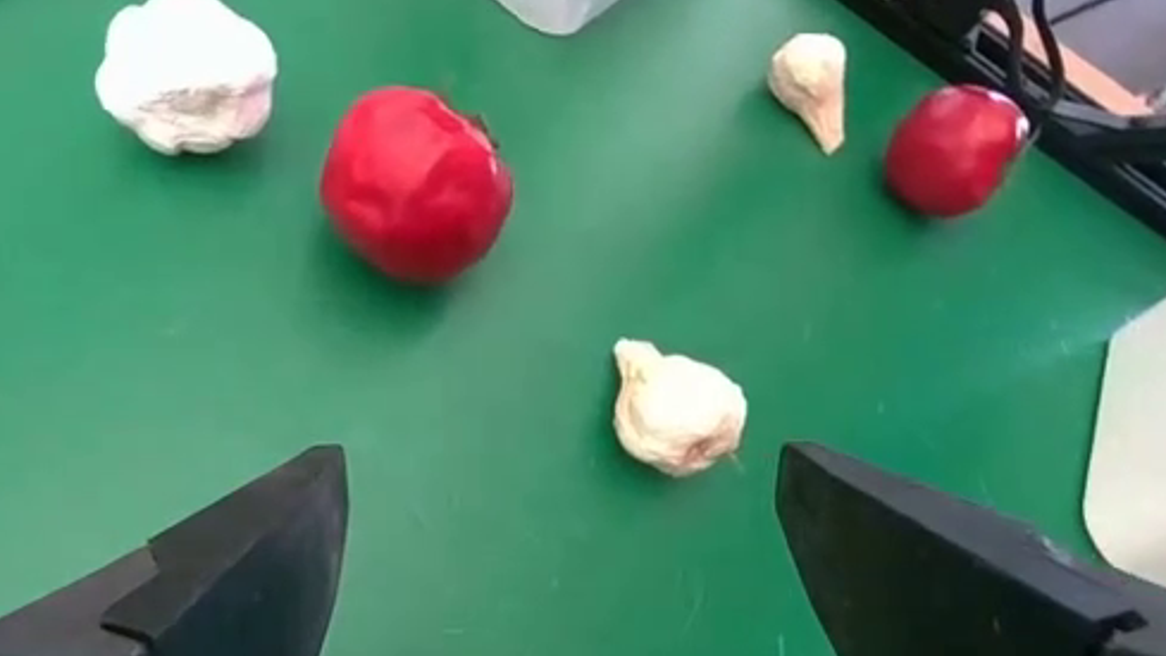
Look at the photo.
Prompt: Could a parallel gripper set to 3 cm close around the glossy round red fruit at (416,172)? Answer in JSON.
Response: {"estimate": false}

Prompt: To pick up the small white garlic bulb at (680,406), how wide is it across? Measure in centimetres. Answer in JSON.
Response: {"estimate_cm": 4.6}

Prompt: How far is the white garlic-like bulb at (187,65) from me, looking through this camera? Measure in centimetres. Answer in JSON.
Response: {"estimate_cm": 26.4}

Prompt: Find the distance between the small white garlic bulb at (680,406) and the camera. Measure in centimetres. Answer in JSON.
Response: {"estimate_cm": 27.5}

